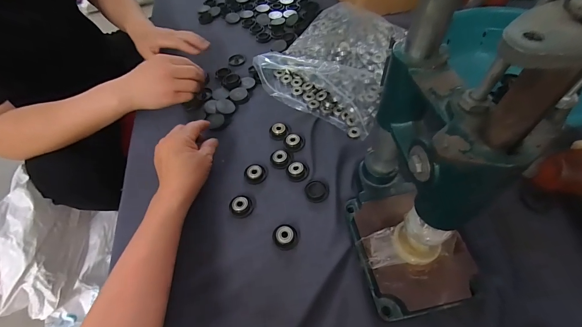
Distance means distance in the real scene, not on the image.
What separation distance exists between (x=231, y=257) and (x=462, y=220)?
0.864 ft

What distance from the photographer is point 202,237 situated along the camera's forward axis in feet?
1.251

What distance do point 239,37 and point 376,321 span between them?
0.597 metres

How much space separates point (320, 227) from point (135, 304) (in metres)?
0.218

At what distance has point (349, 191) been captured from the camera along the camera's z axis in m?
0.401

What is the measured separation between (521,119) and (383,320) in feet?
0.816

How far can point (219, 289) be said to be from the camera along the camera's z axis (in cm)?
34.4

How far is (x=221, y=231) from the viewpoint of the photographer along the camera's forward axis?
1.260 ft

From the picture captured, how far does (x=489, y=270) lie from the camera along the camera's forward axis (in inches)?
12.52

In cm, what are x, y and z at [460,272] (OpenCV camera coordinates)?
(18.1, 11.7, 30.8)

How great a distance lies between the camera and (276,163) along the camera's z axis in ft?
1.430

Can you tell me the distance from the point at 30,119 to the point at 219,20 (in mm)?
426

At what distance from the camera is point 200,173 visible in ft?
1.257

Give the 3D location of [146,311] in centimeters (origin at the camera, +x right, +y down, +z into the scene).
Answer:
(-13.3, 13.6, 26.6)

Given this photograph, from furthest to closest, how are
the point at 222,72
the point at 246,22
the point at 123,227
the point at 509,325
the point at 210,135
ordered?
the point at 246,22, the point at 222,72, the point at 210,135, the point at 123,227, the point at 509,325

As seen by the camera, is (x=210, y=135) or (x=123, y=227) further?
(x=210, y=135)

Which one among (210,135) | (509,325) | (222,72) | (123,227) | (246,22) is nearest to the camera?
(509,325)

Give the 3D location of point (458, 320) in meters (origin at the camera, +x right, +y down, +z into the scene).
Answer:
(0.179, 0.169, 0.309)

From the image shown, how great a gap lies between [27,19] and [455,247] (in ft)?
2.443

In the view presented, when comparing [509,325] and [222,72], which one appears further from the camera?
[222,72]

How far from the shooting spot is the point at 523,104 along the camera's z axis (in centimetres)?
14.7

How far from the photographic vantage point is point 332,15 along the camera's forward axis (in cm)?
60.2

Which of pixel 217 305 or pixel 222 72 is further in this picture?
pixel 222 72
